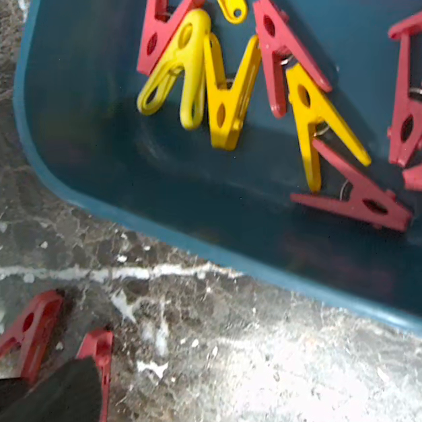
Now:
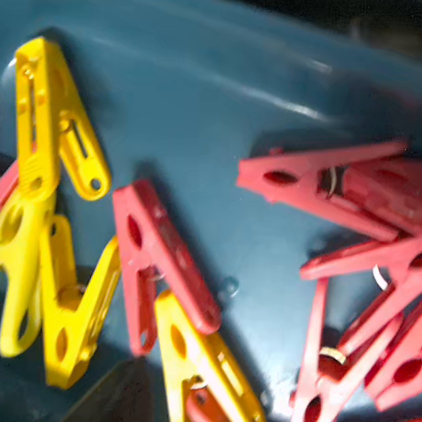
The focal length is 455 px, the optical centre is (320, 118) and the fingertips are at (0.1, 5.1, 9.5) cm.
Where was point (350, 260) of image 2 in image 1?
out of view
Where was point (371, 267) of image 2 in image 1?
out of view
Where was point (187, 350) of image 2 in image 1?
[311, 102]
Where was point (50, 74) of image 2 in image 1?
out of view
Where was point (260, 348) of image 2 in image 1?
[364, 109]
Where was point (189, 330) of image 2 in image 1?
[312, 87]
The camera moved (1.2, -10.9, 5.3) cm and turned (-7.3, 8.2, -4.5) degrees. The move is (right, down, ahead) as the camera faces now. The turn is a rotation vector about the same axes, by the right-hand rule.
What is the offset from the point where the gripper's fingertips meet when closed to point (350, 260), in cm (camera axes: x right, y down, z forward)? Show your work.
Match in image 1: out of view, so can't triangulate
Depth ≈ 14.8 cm
Right of the camera ≈ 1.0 cm
Down from the camera ≈ 4.3 cm
Offset = (right, down, depth) − fingertips = (1.0, 4.3, 14.8) − (0.1, 5.1, 9.5) = (0.9, -0.8, 5.3) cm
Would closing now pinch that exact spot? no
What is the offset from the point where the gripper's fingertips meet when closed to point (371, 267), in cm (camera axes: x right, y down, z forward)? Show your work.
Match in image 1: out of view, so can't triangulate
Depth ≈ 14.7 cm
Right of the camera ≈ 1.7 cm
Down from the camera ≈ 4.5 cm
Offset = (right, down, depth) − fingertips = (1.7, 4.5, 14.7) − (0.1, 5.1, 9.5) = (1.6, -0.6, 5.2) cm
Would closing now pinch that exact spot? no
